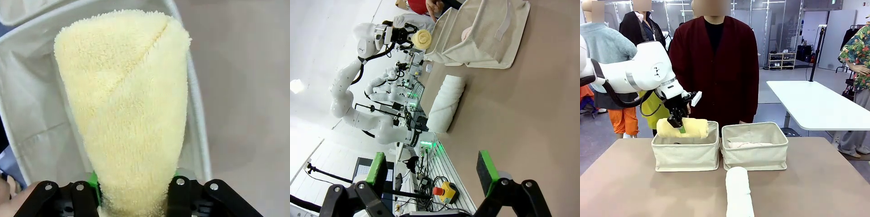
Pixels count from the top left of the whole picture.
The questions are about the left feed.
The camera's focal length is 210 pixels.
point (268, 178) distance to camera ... 34 cm.
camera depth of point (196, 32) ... 30 cm.
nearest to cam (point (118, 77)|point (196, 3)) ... Point (118, 77).
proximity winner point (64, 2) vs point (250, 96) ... Point (64, 2).
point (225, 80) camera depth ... 31 cm.
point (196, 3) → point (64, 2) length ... 19 cm.
